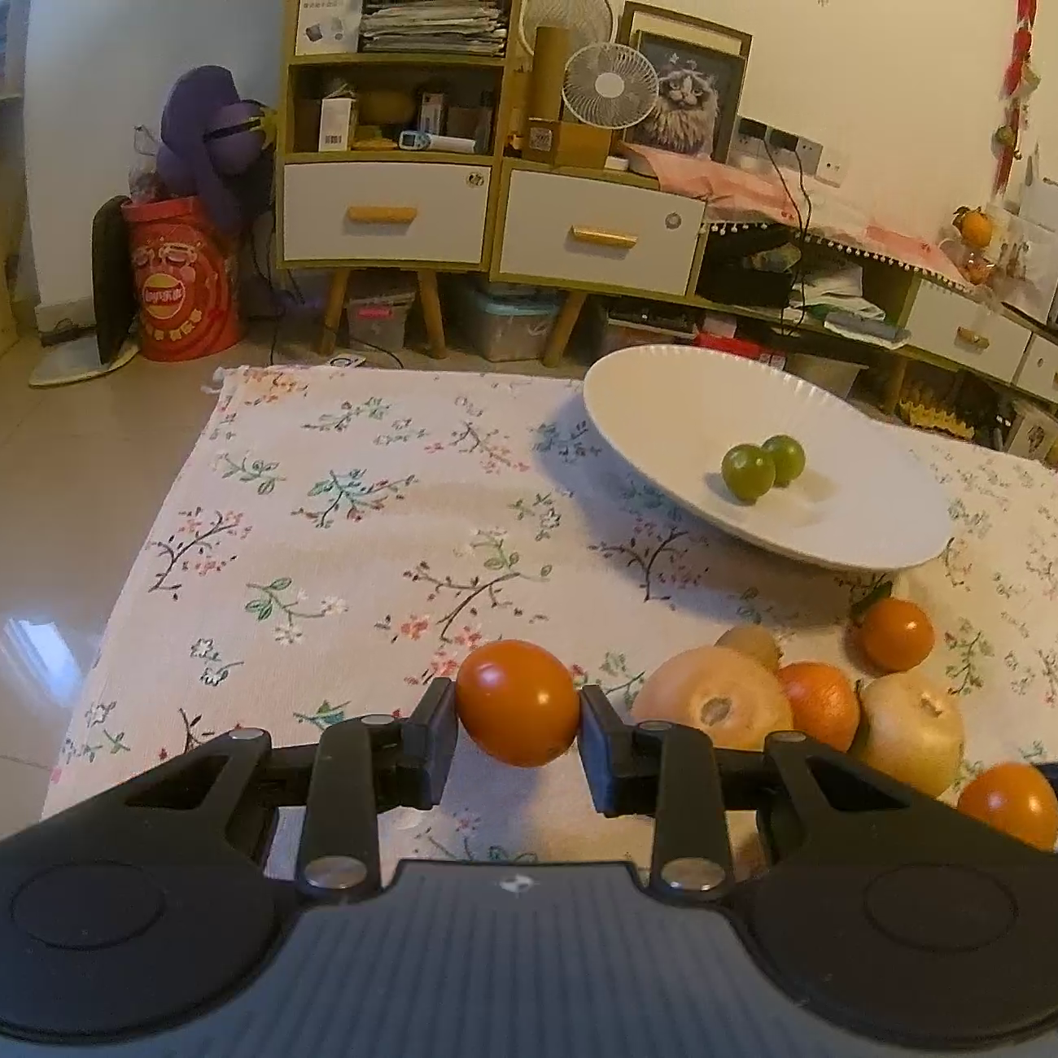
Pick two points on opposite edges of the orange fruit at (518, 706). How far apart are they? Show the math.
Physical span ≈ 3.2 cm
Edges: (518, 640), (518, 767)
Span in pixels = 767 − 640 = 127 px
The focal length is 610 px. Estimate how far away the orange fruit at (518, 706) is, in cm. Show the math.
Depth = focal length × physical span / span in pixels = 610 × 3.2 / 127 = 15.4 cm
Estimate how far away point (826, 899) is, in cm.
5.0
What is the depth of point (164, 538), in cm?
23.4
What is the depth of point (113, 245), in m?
0.87
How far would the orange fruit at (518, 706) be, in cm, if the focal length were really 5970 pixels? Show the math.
Depth = focal length × physical span / span in pixels = 5970 × 3.2 / 127 = 150.4 cm
